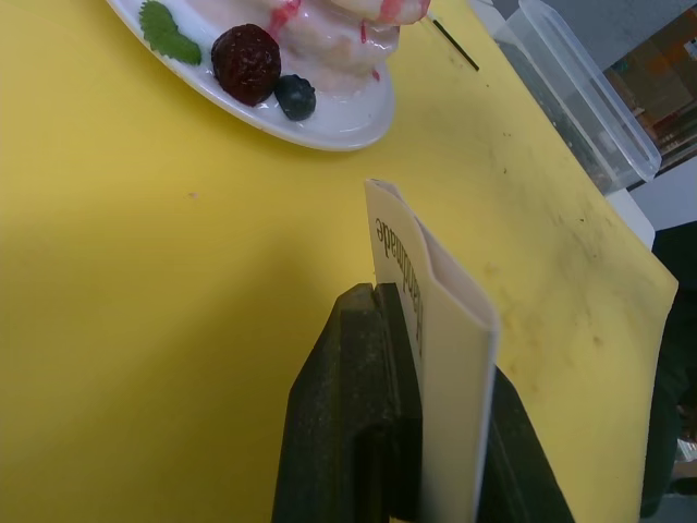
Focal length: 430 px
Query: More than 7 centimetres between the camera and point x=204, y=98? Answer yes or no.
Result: yes
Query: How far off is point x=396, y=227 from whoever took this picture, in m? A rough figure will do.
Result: about 0.08 metres
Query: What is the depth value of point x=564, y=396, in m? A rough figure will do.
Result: about 0.19 metres
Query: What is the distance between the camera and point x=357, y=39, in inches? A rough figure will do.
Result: about 5 inches
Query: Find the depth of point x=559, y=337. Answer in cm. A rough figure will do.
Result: about 21 centimetres
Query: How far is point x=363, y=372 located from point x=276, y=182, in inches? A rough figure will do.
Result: about 3 inches
